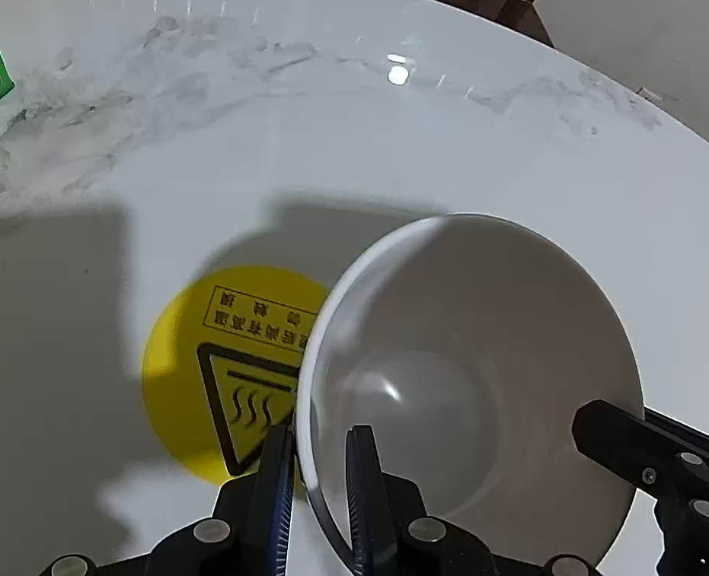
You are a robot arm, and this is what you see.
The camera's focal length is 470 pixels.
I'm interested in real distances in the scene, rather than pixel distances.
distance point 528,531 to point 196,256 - 175mm
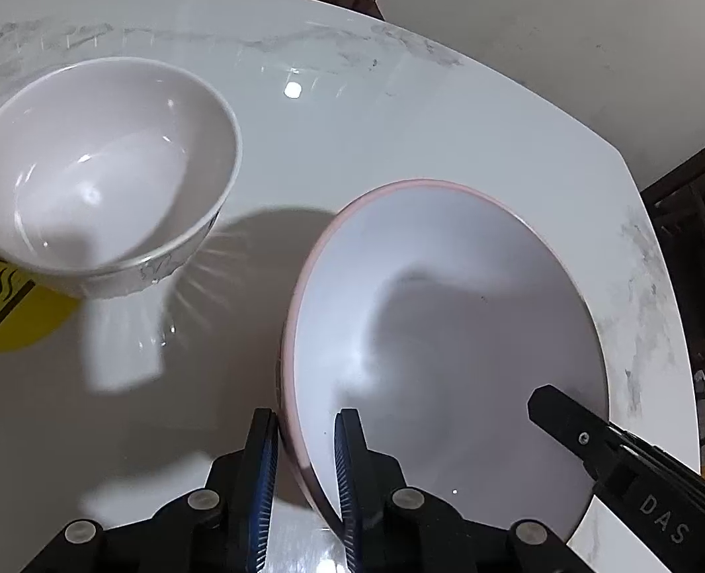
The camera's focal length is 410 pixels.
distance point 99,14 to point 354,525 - 378mm
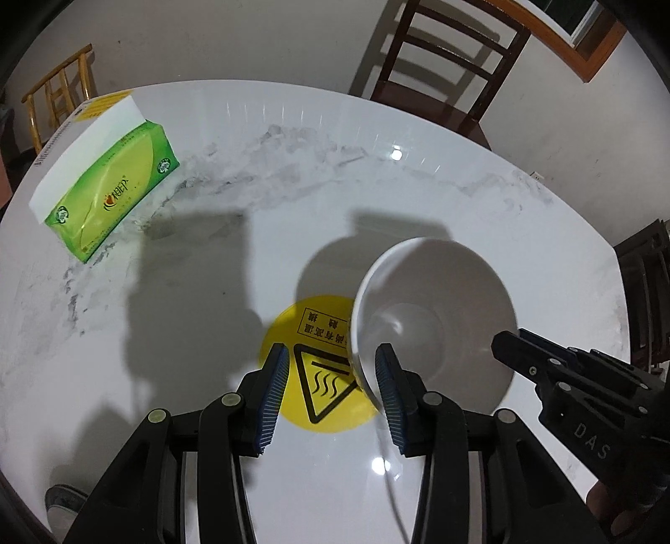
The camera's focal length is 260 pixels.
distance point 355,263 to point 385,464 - 157mm
